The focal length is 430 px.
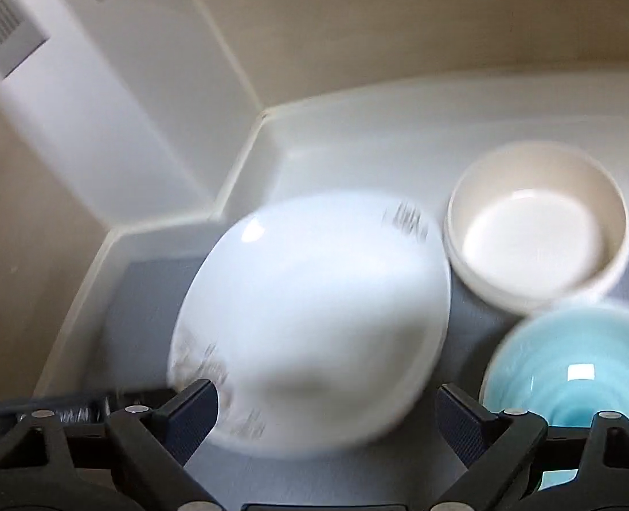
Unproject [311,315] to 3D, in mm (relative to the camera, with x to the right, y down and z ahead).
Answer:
(-2, 45, 327)

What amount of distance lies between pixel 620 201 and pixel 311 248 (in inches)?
9.53

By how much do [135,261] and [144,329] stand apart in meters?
0.09

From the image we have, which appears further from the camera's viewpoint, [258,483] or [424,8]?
[424,8]

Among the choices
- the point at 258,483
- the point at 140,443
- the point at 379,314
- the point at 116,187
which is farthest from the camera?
the point at 116,187

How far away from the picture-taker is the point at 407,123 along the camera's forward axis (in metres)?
0.42

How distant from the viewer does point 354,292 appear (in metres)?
0.33

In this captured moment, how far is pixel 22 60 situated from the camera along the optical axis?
0.27 m

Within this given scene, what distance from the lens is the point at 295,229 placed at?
0.37 meters

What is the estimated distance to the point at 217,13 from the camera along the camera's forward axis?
37.1cm

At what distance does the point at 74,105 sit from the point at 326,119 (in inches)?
10.03

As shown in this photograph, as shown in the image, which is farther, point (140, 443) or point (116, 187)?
point (116, 187)

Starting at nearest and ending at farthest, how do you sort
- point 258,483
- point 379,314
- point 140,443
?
point 140,443 → point 258,483 → point 379,314

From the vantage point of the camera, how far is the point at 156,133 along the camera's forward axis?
32.5cm

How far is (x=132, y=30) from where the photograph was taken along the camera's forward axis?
11.33 inches

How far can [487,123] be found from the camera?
39.0cm

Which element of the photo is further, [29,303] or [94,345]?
[94,345]

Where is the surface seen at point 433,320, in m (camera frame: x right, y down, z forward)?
(0.078, 0.042, 0.274)

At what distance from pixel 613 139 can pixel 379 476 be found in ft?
1.16

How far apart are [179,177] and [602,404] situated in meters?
0.36

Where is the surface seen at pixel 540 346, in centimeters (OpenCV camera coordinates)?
(12.3, 4.7, 20.8)

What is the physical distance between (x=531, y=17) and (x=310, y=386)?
360mm

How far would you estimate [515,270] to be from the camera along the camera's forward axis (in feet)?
0.89
